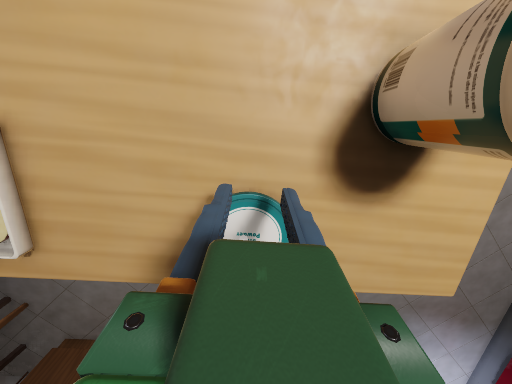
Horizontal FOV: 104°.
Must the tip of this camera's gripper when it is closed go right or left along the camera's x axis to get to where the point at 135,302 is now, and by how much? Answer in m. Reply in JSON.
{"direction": "left", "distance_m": 0.034}

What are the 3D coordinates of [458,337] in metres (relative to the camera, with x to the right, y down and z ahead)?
(1.584, 1.138, 1.559)

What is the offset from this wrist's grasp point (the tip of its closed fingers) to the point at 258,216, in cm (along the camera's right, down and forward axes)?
(0.2, 2.5, 5.5)

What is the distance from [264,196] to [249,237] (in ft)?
0.174

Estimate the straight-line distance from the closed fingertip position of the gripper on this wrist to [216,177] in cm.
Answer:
6.8

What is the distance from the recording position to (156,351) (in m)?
0.045

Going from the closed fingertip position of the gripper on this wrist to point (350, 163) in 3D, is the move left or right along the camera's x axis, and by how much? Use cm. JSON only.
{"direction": "right", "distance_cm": 10.2}

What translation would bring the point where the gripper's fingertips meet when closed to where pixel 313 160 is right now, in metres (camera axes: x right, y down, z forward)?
(0.061, -0.036, 0.046)

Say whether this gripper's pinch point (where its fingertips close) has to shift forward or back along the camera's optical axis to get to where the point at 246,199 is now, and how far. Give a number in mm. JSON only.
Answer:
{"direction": "forward", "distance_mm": 49}

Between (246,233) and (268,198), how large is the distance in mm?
49

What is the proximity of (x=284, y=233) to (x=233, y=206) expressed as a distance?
6.7cm

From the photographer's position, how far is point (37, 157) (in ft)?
0.680

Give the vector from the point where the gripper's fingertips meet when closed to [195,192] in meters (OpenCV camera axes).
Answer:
(-0.068, -0.002, 0.053)

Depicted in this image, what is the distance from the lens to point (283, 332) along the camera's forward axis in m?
0.030

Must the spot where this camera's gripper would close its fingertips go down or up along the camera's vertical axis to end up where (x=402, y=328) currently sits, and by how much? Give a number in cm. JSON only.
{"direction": "down", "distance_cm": 3.5}

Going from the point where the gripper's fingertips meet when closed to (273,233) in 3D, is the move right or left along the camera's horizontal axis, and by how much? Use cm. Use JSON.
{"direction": "right", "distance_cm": 2.0}

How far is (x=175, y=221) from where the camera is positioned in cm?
23.2

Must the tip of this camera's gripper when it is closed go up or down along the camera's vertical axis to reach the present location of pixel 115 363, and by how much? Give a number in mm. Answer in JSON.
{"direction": "down", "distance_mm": 34}

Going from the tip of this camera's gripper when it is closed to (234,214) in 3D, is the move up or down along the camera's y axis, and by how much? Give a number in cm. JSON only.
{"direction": "down", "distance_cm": 2.3}

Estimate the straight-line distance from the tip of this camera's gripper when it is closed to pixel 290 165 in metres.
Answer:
0.067
